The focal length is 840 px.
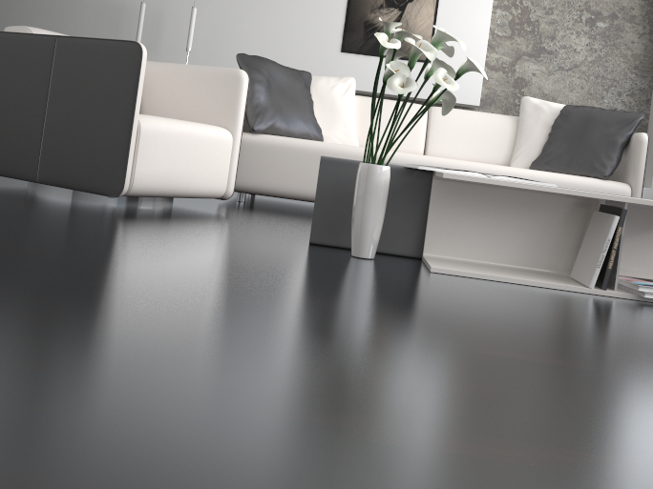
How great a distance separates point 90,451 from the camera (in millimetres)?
881

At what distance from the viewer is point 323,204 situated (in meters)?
2.97

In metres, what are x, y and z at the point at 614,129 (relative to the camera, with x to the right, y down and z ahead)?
(1.59, -0.64, 4.59)

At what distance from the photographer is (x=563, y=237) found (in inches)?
115

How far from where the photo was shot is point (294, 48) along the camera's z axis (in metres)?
6.82

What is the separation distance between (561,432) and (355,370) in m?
0.33

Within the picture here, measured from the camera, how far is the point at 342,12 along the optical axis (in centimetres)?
677

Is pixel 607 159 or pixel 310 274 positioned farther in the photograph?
pixel 607 159

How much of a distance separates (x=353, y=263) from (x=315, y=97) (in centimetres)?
250

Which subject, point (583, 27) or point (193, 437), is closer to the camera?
point (193, 437)

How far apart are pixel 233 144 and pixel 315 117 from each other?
1102 mm

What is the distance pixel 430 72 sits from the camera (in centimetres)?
272

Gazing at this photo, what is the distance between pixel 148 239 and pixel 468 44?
4.81 m

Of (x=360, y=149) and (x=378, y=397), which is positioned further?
(x=360, y=149)

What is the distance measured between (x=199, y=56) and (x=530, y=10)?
2829 mm

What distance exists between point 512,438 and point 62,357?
2.01ft

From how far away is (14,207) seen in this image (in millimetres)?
2904

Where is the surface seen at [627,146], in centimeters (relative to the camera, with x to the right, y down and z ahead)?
(166, -54, 458)

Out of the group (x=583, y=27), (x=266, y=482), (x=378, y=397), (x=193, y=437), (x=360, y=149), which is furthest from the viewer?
(x=583, y=27)

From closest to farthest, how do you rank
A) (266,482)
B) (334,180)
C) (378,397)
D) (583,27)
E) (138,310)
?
(266,482), (378,397), (138,310), (334,180), (583,27)

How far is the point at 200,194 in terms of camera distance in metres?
3.67

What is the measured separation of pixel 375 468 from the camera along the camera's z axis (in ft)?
3.09

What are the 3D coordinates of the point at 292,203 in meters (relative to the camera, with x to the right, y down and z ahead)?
(-0.20, -0.25, 5.02)
